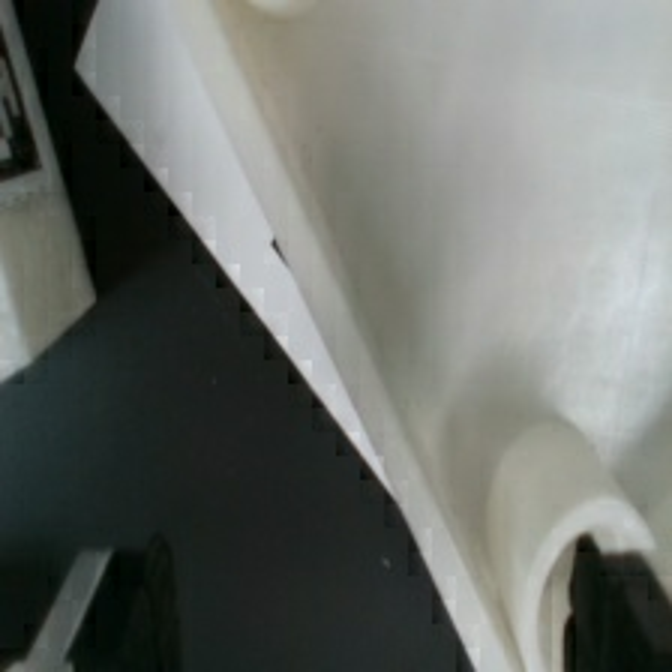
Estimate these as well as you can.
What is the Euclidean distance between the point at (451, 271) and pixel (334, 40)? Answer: 43 millimeters
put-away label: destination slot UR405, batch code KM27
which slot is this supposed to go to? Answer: slot UR405
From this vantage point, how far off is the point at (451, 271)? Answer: 122 millimeters
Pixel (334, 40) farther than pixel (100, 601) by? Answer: 41 millimeters
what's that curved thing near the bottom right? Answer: a curved, off-white plastic-looking piece
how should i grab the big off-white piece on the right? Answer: grip it gently by its raised edge and keep it steady as you lift.
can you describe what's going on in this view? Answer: a big off-white piece with a raised edge fills the right side, with a flat white strip showing along its edge. it's all over a dark surface, and another pale object pokes in at the left. dark parts, probably the gripper's, show at the bottom corners.
